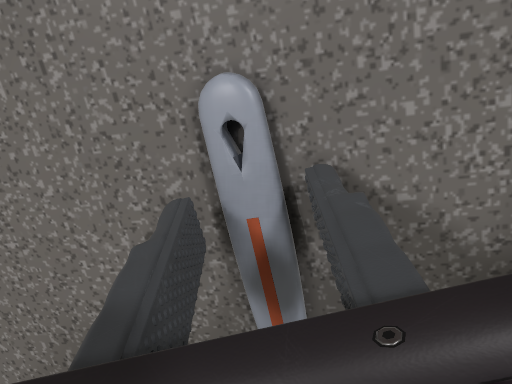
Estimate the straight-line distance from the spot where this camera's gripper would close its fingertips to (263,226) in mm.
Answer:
11

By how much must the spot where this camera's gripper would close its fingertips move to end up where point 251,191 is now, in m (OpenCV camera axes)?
(-0.001, -0.007, 0.003)

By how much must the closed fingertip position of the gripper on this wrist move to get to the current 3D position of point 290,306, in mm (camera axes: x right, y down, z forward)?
(16, 44, 15)

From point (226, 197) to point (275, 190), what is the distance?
0.071 feet

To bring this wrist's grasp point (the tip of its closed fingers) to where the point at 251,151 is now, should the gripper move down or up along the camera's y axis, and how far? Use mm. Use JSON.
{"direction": "up", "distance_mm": 23}

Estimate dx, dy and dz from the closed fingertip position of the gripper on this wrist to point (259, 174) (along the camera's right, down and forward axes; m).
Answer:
(0.002, -0.014, 0.000)

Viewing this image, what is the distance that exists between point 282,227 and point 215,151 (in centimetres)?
4.3

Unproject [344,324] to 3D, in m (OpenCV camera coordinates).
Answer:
(0.014, 0.021, 0.071)

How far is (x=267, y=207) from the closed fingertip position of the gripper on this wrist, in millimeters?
7

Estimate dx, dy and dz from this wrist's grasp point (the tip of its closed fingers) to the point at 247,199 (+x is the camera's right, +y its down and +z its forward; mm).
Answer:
(-3, -4, 5)

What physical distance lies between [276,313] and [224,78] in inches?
4.12

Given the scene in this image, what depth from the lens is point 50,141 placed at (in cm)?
21.7

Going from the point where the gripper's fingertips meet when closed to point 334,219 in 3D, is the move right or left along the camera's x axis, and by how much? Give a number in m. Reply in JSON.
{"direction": "right", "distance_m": 0.024}

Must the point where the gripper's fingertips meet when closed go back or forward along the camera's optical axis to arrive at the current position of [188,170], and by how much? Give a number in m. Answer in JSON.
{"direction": "forward", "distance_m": 0.022}

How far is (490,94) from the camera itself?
16.9 centimetres

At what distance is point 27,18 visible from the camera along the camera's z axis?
19.4 cm

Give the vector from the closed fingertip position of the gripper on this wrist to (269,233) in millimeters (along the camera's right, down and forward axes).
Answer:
(7, 11, 7)

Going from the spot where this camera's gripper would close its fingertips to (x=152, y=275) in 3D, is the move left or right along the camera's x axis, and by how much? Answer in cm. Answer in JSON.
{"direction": "left", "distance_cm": 2.8}

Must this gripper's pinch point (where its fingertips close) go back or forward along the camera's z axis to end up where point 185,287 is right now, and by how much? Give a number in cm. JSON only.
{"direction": "back", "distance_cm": 4.3}

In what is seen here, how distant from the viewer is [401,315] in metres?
0.069
